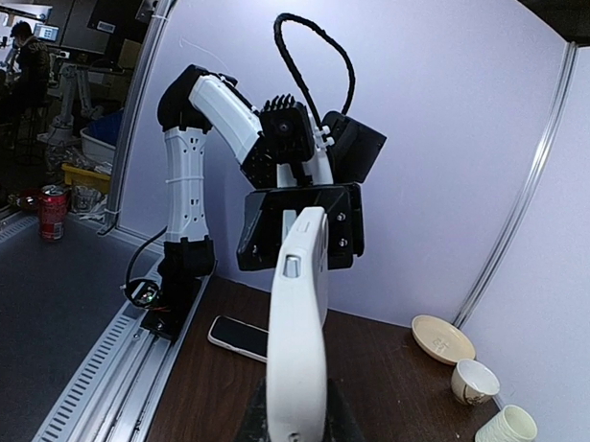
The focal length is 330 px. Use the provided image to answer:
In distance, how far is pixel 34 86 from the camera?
2.464 meters

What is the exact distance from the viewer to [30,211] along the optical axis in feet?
2.101

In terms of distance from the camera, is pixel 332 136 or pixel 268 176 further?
pixel 268 176

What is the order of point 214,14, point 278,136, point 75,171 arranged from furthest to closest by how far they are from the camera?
point 75,171 > point 214,14 > point 278,136

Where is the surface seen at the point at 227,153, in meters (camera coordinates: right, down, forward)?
(-0.147, -0.147, 0.694)

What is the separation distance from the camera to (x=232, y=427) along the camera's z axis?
38.6 centimetres

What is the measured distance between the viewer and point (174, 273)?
51.4 cm

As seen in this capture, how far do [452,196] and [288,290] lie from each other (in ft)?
2.561

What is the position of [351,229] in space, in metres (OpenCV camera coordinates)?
(0.046, 0.007, 0.262)

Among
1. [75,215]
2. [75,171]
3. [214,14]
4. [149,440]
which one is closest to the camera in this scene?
[149,440]

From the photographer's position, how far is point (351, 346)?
2.149 feet

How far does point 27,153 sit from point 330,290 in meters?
3.252

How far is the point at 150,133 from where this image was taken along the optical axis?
687 mm

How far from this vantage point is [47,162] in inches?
31.67

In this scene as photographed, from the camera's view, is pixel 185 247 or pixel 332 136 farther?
pixel 185 247

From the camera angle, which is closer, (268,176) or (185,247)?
(268,176)

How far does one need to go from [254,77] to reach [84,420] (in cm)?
68.2

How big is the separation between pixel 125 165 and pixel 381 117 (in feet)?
1.989

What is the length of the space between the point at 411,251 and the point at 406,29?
541 millimetres

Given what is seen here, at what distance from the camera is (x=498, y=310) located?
73.8 cm

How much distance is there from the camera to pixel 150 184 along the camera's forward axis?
0.728 m

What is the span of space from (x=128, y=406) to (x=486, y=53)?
99.3 centimetres

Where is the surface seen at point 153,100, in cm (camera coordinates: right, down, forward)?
(-32.4, -27.5, 65.9)
